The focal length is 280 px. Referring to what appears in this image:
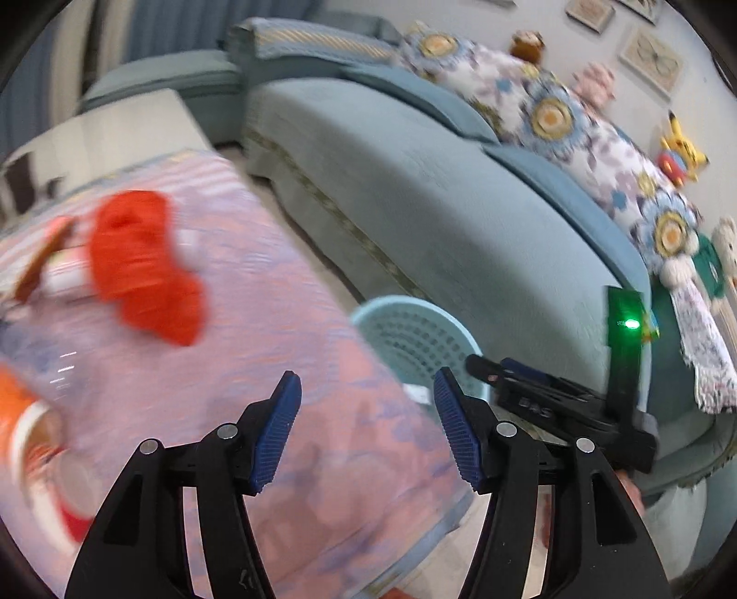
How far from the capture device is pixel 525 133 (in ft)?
2.48

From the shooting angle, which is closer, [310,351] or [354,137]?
[310,351]

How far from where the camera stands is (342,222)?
0.70 m

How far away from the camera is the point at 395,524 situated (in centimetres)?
16.5

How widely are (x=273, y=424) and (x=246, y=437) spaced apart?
0.49 inches

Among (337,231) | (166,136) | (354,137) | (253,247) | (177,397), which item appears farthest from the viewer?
(337,231)

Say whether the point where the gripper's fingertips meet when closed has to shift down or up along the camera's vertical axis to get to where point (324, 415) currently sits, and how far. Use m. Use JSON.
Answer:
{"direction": "down", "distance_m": 0.049}

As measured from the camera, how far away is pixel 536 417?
0.445 ft

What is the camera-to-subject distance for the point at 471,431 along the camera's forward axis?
0.07m

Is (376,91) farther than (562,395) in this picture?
Yes

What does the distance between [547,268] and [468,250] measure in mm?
160

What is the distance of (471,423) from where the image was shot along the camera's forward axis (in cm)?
7.8

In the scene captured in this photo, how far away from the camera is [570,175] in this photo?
26.49 inches

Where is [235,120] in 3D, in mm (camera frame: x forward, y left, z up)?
(969, 596, 823)

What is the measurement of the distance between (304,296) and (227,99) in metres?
1.18

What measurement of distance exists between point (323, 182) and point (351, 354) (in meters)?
0.59

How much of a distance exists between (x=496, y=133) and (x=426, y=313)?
79.7cm

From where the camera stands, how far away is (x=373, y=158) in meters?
0.55

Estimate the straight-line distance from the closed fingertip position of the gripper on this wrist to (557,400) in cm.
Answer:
11.5

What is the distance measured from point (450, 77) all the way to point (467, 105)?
0.577 feet

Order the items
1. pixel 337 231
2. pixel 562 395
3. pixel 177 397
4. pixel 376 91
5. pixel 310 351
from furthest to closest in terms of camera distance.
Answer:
pixel 376 91 → pixel 337 231 → pixel 310 351 → pixel 177 397 → pixel 562 395

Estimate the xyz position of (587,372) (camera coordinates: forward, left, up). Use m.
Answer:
(0.375, -0.382, -0.118)

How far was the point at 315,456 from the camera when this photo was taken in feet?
0.60

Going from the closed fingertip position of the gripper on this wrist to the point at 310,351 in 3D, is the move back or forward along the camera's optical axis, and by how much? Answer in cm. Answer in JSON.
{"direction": "forward", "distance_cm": 10.0}

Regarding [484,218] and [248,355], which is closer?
[248,355]

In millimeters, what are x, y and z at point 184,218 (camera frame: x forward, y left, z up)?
(266, 212, 100)

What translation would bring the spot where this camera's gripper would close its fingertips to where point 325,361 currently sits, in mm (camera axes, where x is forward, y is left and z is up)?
(99, 35, -12)
